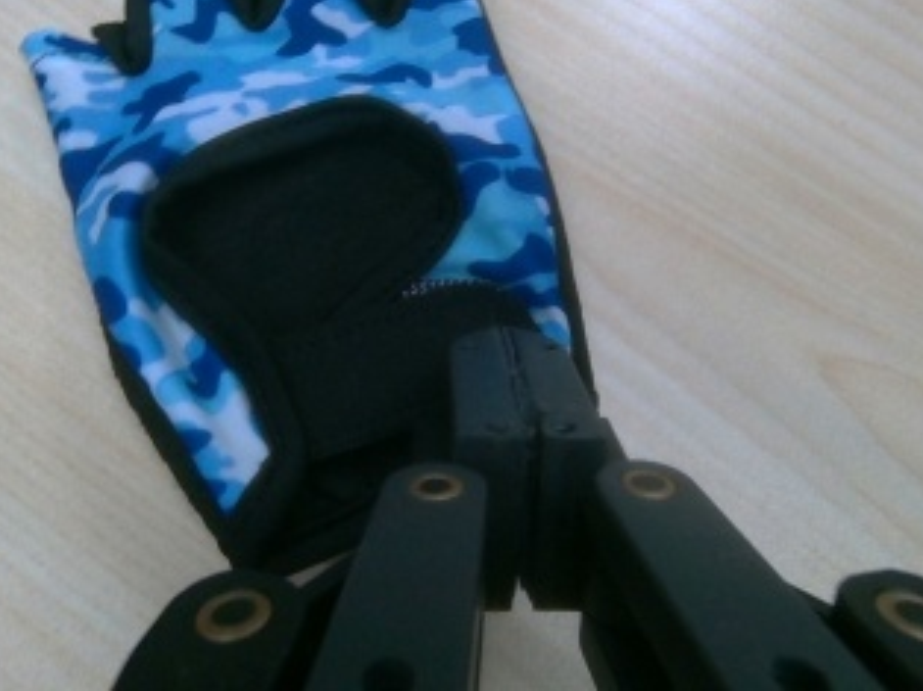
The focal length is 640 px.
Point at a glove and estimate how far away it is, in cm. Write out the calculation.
Location: (307, 183)
Edges: (100, 311), (548, 178)
Size in pixels = √((548 − 100)² + (311 − 178)²) = 467 px
Actual size ≈ 8.4 cm
Distance from the camera = focal length × actual size / size in pixels = 640 × 8.4 / 467 = 11.5 cm
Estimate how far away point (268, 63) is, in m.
0.124
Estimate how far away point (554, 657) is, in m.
0.108
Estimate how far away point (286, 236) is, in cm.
11.7
